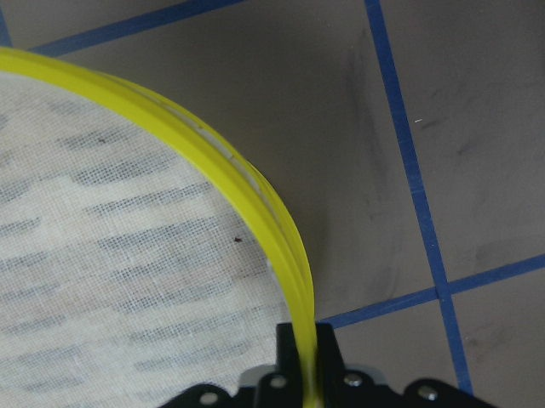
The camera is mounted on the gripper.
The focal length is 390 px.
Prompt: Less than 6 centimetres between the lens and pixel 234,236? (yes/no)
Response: no

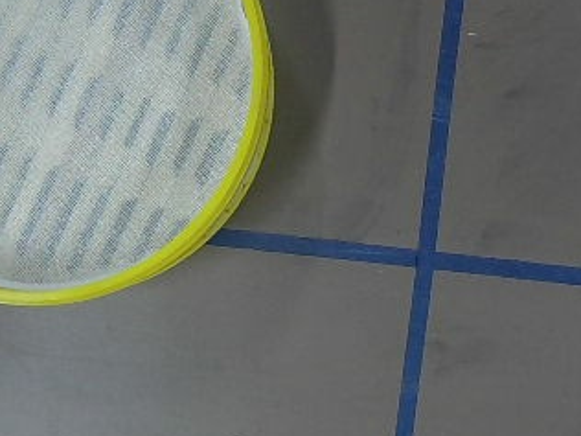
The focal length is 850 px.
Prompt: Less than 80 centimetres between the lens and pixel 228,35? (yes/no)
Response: yes

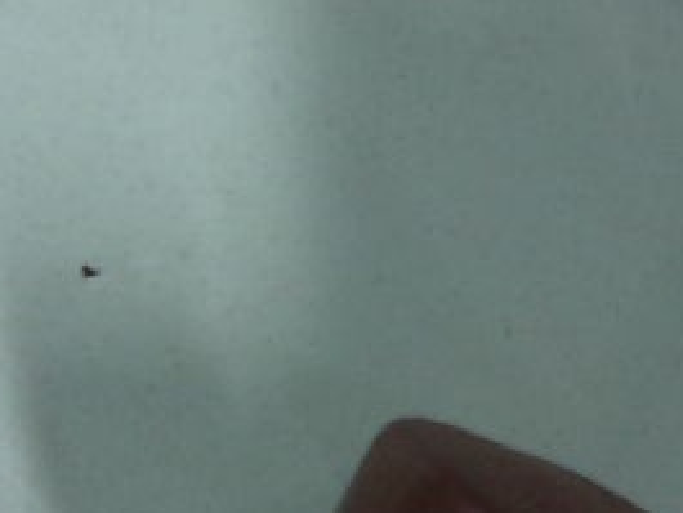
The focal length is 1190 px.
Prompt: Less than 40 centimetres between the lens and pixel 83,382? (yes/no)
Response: yes

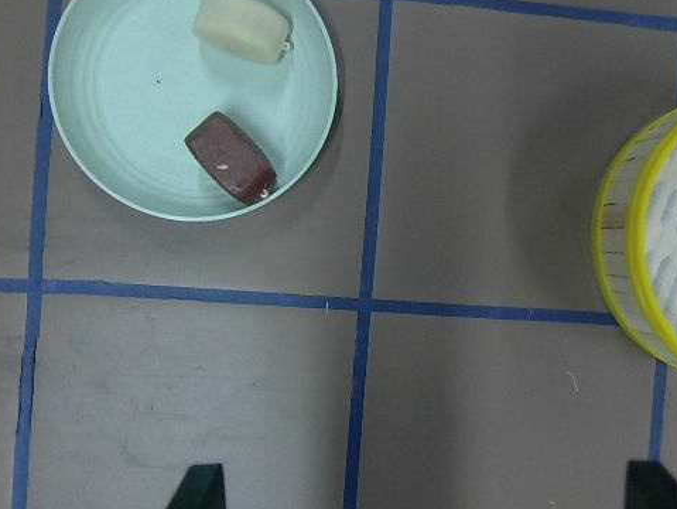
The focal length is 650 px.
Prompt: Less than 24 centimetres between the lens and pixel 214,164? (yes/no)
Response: no

